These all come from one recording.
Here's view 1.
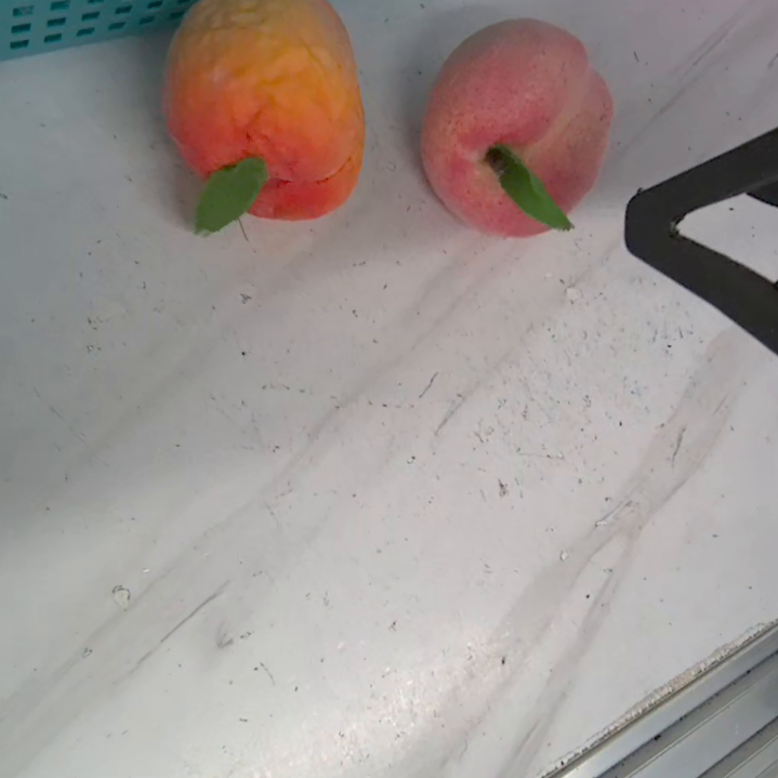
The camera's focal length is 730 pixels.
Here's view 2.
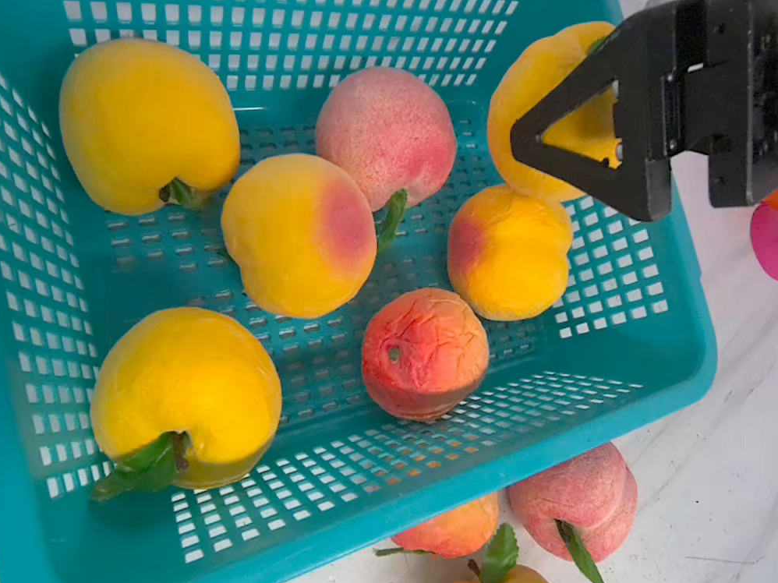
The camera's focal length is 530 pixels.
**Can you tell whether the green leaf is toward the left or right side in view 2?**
right

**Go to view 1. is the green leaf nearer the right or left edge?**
left

